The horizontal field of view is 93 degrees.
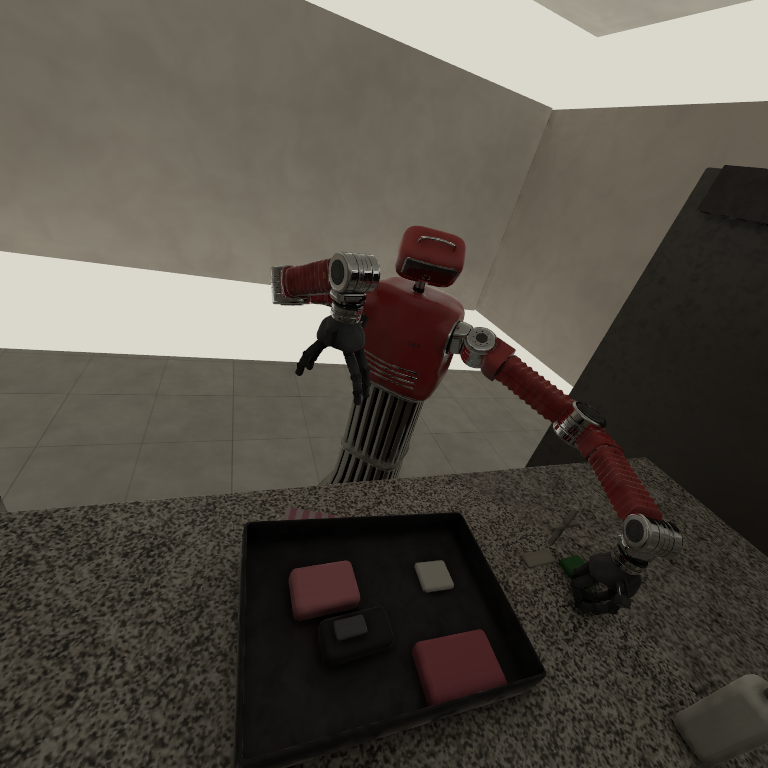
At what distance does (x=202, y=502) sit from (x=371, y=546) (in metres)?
0.39

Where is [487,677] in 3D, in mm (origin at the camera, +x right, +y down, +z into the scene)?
(176, 498, 613)

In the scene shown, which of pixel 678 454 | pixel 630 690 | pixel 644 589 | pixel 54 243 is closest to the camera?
pixel 630 690

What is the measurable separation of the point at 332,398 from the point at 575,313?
297.4 centimetres

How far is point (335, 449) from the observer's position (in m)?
2.28

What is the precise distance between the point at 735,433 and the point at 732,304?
46.0cm

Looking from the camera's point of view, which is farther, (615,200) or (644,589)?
(615,200)

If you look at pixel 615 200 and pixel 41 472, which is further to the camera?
pixel 615 200

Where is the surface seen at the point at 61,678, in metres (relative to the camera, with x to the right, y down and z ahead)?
(-0.467, 0.426, 0.523)

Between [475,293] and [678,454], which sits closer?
[678,454]

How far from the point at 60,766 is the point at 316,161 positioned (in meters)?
4.48

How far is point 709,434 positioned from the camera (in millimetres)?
1346

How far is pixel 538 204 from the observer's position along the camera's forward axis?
4.56 meters

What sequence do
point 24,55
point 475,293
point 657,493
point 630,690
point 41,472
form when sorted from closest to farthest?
1. point 630,690
2. point 657,493
3. point 41,472
4. point 24,55
5. point 475,293

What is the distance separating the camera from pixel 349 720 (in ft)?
1.76

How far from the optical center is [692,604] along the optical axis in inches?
35.35

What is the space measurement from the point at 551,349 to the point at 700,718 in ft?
13.45

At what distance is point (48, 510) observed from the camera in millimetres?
717

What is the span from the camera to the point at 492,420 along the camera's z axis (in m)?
3.02

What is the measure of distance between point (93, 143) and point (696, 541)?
495.0cm

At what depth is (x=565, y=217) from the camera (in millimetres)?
4181

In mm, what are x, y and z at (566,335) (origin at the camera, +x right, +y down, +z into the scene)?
(2086, -554, 4129)

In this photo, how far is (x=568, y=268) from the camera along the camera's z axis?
412.7 cm
